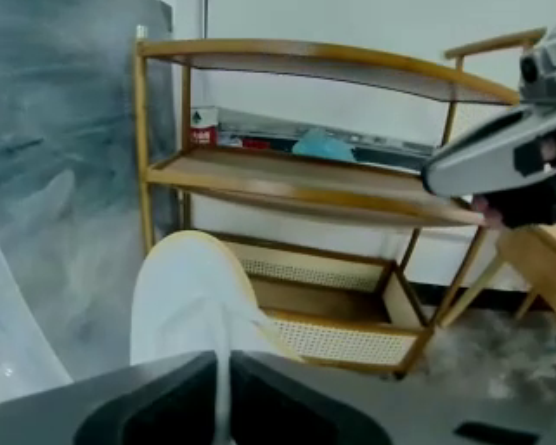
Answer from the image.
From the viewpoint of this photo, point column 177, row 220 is 0.742 meters away.
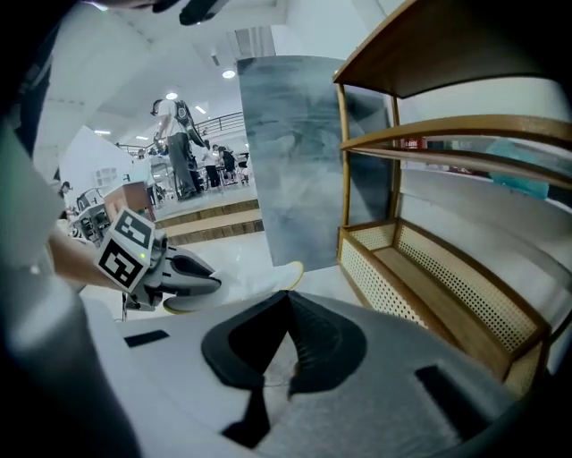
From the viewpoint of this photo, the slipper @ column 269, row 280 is 0.251 meters away.
